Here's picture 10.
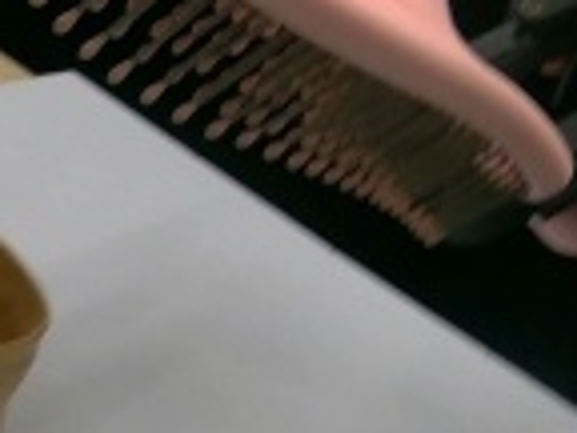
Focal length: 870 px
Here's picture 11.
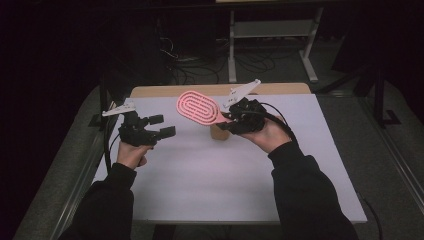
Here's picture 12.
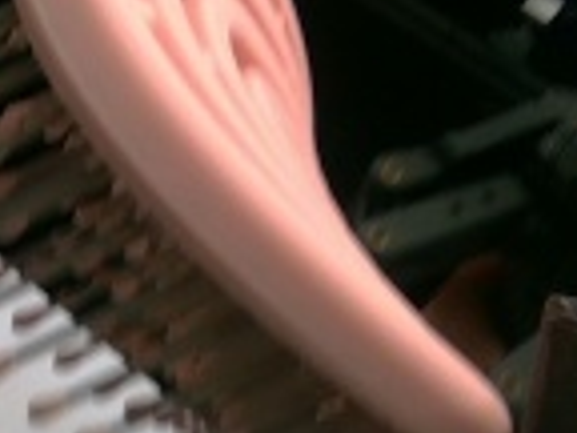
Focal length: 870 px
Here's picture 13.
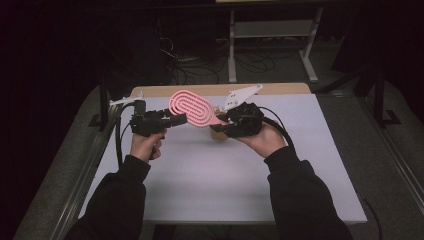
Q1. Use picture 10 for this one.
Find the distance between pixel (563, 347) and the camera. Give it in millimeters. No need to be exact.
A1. The depth is 1429 mm.

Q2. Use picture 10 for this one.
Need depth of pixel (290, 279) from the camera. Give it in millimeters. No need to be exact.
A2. Around 572 mm.

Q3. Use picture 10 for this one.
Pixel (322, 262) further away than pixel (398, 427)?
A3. Yes

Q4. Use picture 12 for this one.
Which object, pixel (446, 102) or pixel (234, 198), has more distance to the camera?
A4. That would be pixel (446, 102).

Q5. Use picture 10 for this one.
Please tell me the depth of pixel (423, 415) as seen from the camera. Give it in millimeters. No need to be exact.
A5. Approximately 514 mm.

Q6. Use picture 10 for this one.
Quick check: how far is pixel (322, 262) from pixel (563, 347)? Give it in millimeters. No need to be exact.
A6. approx 912 mm

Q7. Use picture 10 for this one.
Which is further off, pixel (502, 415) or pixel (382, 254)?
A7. pixel (382, 254)

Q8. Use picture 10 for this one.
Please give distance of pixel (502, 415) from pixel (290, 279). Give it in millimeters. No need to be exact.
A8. 150 mm

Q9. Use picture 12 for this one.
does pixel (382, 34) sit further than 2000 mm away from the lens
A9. No

